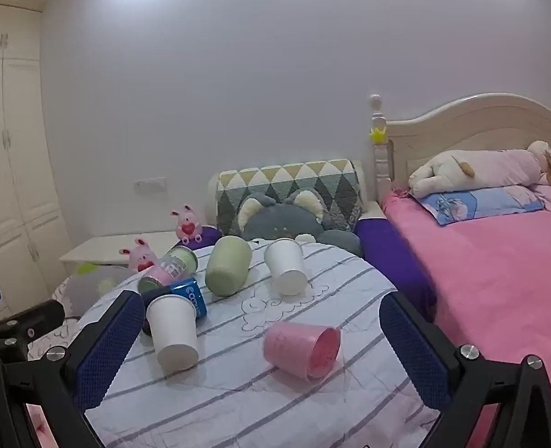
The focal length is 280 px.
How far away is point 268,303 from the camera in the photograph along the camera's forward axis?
0.438 m

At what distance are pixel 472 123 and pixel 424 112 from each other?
0.289m

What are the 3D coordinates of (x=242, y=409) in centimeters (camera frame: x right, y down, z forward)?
(-3.1, 19.4, 24.6)

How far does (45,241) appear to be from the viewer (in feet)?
5.083

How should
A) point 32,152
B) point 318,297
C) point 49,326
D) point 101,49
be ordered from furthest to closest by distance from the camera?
1. point 32,152
2. point 101,49
3. point 318,297
4. point 49,326

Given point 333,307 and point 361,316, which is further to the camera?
point 333,307

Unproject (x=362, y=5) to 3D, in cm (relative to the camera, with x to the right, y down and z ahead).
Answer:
(45.4, -107.9, 103.3)

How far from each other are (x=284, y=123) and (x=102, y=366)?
1.363 m

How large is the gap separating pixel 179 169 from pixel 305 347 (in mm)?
1408

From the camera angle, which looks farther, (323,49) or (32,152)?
(32,152)

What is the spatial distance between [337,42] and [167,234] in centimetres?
141.7

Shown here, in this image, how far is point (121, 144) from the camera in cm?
147.3

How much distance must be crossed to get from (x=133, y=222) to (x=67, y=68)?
123.8 centimetres

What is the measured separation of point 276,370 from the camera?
0.298 m

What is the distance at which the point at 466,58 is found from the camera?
1.036 meters

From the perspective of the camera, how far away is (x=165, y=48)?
1240 millimetres

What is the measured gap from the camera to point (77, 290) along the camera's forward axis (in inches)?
44.10

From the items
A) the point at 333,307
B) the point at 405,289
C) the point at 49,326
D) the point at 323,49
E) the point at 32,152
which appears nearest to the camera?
the point at 49,326

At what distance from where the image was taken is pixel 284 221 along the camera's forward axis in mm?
1110

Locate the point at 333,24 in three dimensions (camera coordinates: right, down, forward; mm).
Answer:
(298, -968, 1096)

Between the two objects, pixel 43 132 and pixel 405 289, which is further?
pixel 43 132

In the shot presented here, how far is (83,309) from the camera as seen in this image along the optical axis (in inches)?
41.86

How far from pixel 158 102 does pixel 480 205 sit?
1.668 meters
